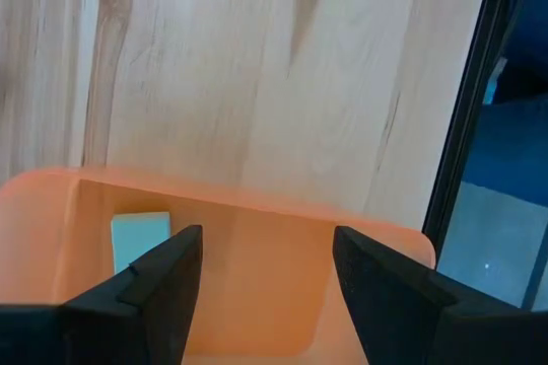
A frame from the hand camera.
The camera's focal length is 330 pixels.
Find the left/right offset of the teal block near <141, 228> relative to the tips of the gripper. Give it in cm. A rough figure will do.
Answer: left by 6
How far am I from the orange bin near <272, 319>, measured at the fingertips in cm? A rough figure will do. Digits only.
Answer: 13
how much further forward from the gripper tips to the teal block near <141, 228>
Give it in cm. A rough figure will do. Digits only.
Answer: 6
